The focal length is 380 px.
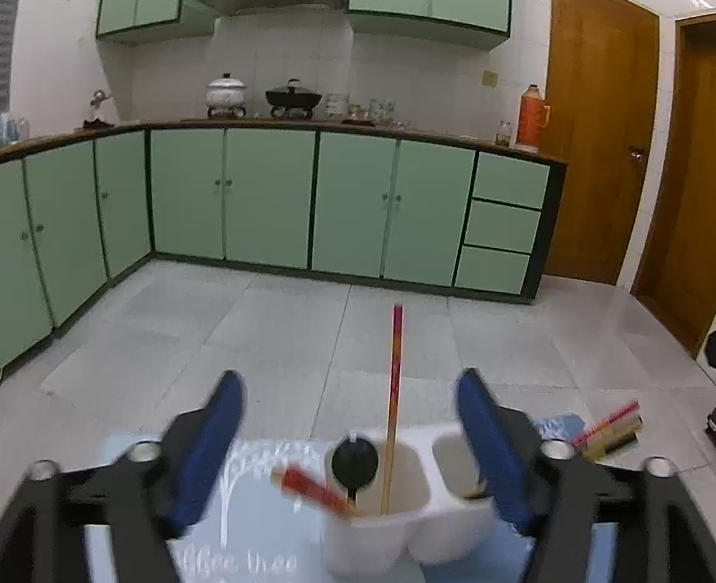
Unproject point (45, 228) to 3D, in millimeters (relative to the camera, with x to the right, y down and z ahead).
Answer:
(-1174, -222, 1064)

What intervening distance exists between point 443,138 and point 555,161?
55.4 cm

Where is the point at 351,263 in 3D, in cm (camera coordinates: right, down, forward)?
(-3.4, -13.6, 188.8)

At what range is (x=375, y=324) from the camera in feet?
5.344

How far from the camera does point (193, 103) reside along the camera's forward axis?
2.066 m

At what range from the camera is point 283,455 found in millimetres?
378

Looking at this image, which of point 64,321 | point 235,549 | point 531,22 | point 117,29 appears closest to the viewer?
point 235,549

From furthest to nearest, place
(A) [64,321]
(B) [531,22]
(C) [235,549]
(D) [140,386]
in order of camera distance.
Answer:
1. (B) [531,22]
2. (A) [64,321]
3. (D) [140,386]
4. (C) [235,549]

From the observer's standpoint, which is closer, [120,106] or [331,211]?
[331,211]

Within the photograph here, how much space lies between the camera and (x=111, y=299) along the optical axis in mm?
1529

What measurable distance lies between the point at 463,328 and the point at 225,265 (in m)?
1.259

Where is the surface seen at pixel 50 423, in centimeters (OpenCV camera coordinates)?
(-95.1, 42.6, 84.7)

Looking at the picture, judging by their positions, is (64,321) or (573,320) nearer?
(64,321)

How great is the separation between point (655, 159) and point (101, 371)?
3.236m

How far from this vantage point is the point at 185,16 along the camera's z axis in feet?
4.968

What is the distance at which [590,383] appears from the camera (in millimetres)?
1338

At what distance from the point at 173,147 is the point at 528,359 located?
1.952 metres

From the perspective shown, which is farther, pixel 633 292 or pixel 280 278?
pixel 633 292

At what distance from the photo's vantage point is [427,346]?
1.508 m

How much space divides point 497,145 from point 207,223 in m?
1.495

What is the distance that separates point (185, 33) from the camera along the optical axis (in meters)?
1.785

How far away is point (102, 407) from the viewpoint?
0.974 m

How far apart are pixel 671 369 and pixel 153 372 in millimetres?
2315
